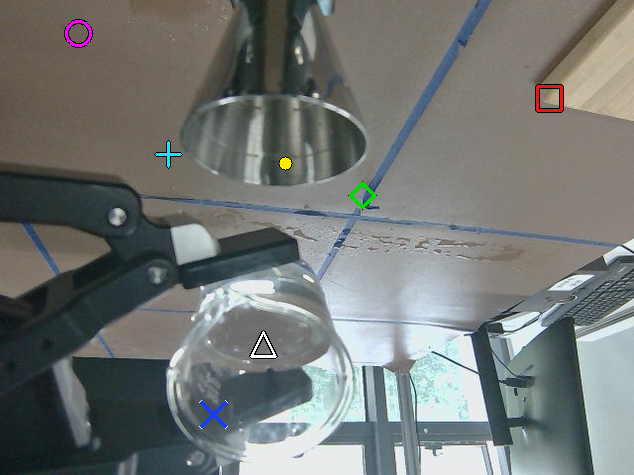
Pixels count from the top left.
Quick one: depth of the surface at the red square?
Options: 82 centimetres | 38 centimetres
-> 38 centimetres
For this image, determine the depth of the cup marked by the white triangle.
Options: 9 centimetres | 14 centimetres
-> 14 centimetres
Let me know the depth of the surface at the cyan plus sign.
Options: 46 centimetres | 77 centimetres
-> 46 centimetres
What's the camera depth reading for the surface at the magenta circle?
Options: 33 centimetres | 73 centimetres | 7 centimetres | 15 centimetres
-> 33 centimetres
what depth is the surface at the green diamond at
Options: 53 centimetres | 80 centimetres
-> 53 centimetres
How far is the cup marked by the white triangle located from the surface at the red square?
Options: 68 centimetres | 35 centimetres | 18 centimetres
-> 35 centimetres
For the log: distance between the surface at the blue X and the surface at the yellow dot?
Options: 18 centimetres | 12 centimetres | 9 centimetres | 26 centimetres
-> 12 centimetres
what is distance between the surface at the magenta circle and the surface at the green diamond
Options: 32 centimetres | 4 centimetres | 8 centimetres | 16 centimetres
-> 32 centimetres
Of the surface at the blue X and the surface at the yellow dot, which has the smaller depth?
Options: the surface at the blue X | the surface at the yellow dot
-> the surface at the blue X
